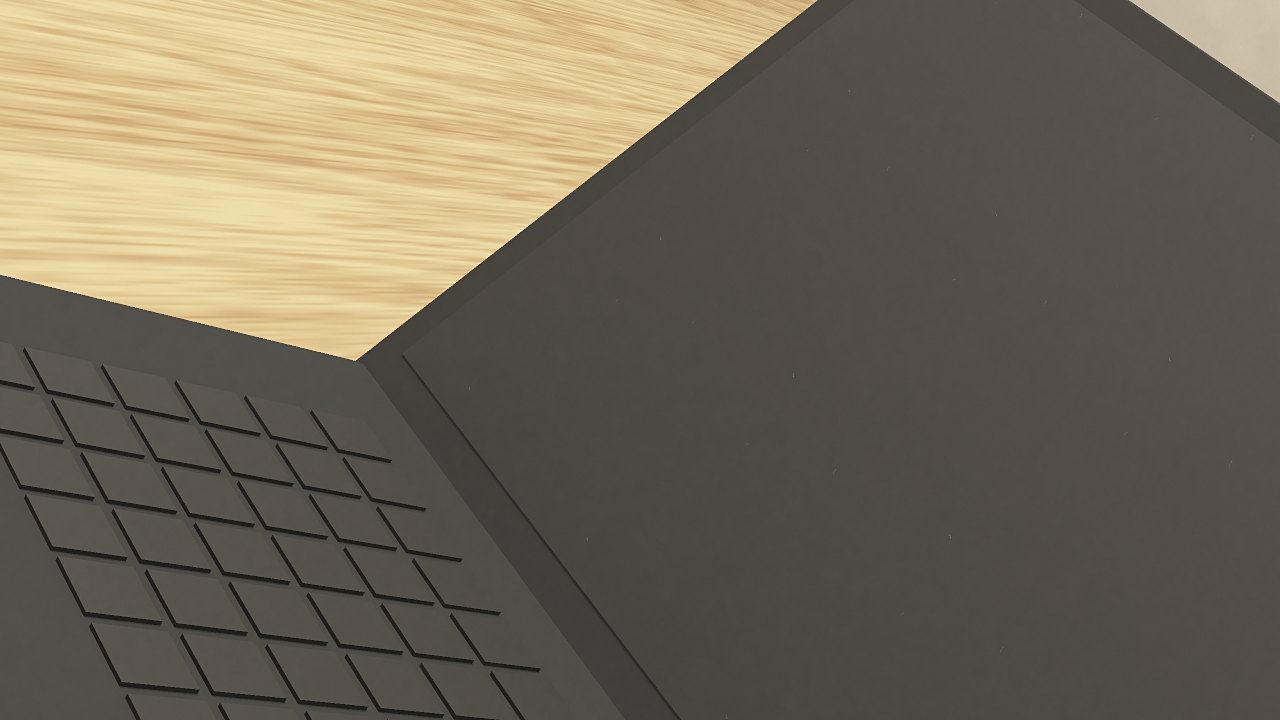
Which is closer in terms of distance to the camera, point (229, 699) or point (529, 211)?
point (229, 699)

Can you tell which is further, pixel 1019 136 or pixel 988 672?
pixel 1019 136

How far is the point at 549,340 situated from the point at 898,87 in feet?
0.355

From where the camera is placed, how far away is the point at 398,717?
15.96 inches

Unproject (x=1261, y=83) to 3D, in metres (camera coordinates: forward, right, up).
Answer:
(3.037, 0.895, 0.398)

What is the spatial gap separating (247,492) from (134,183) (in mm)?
183

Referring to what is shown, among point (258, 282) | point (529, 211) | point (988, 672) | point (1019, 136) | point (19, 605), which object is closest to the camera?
point (19, 605)

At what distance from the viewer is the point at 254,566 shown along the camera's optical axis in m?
0.423

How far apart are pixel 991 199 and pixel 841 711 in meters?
0.133

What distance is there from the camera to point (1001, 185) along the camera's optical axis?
49.9 centimetres

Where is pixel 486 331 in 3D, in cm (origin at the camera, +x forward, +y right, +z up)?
(53.6, -3.9, 0.7)

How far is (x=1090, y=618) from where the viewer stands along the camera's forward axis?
42.7cm

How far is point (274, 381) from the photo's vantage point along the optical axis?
0.507 m

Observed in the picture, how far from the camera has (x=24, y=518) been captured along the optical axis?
1.292ft

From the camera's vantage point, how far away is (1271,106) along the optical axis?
0.483 metres

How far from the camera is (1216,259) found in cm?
46.4

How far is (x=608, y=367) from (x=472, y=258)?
0.206 meters

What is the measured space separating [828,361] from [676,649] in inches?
3.07

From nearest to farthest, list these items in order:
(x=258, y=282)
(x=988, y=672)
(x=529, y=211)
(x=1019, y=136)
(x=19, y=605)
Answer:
(x=19, y=605) → (x=988, y=672) → (x=1019, y=136) → (x=258, y=282) → (x=529, y=211)

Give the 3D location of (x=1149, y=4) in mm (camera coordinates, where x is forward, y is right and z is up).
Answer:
(3110, 752, 525)

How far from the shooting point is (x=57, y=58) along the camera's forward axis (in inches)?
25.88

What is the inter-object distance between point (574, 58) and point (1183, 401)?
0.670 m

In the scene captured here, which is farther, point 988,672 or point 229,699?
point 988,672
